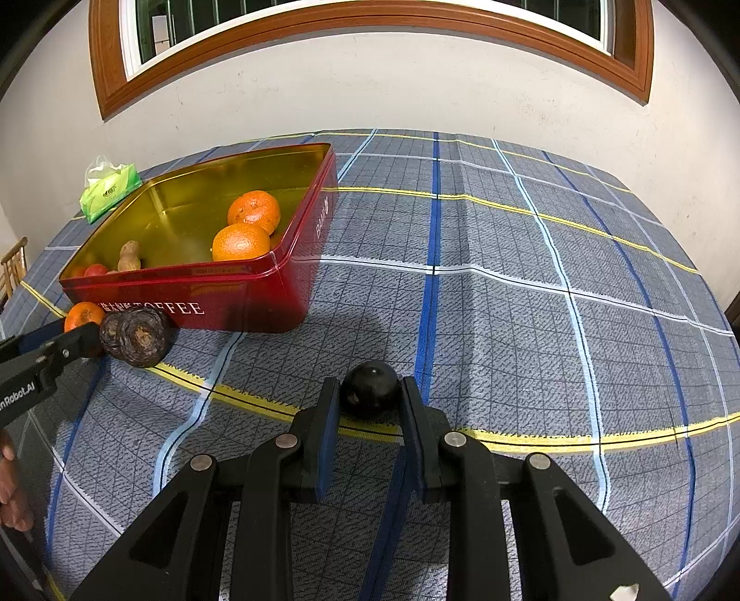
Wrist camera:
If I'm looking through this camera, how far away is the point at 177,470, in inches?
Roughly 3.9 inches.
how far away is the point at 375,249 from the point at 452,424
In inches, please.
Roughly 5.1 inches.
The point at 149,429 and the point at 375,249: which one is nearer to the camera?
The point at 149,429.
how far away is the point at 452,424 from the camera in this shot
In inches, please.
Roughly 4.6 inches.
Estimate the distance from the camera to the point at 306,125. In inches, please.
Roughly 20.7 inches.
